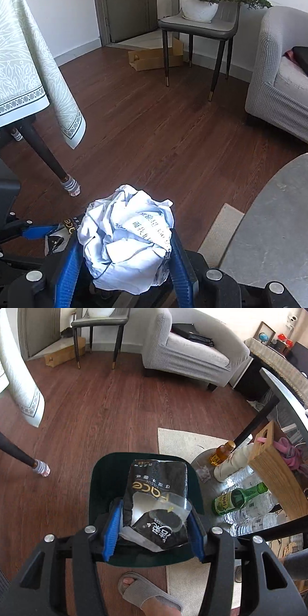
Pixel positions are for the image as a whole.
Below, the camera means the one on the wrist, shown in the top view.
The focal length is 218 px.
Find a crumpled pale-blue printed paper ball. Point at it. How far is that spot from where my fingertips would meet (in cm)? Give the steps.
Where the fingertips would meet: pixel (125, 237), depth ≈ 12.9 cm
Crumpled pale-blue printed paper ball: pixel (128, 243), depth ≈ 9.7 cm
Ahead = object depth − fingertip depth = 9.7 − 12.9 = -3.2 cm
Right of the fingertips ≈ 0.1 cm
Down from the fingertips ≈ -0.6 cm
Total distance = √(ahead² + right² + down²) = √((-3.2)² + 0.1² + (-0.6)²) = 3.3 cm
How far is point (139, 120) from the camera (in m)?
1.077
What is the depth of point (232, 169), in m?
0.830
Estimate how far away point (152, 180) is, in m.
0.833
